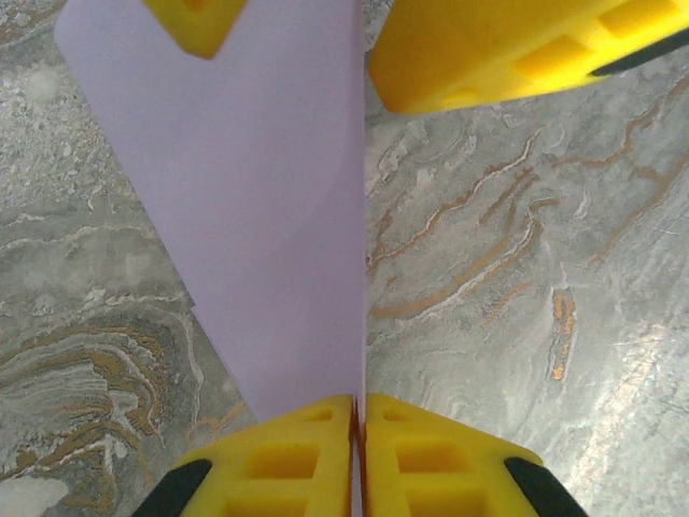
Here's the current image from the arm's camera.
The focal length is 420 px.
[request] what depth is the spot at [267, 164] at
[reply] 12.5 cm
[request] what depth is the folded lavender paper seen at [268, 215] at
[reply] 12.2 cm
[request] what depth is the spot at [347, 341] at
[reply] 11.3 cm
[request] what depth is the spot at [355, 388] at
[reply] 10.9 cm
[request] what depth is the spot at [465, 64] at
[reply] 6.8 cm
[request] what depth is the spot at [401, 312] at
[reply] 11.4 cm
